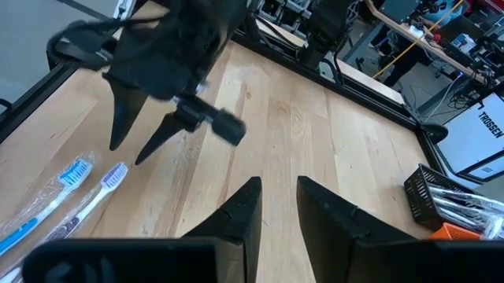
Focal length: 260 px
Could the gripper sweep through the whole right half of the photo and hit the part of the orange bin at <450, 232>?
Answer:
yes
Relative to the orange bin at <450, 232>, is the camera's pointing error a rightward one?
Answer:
no
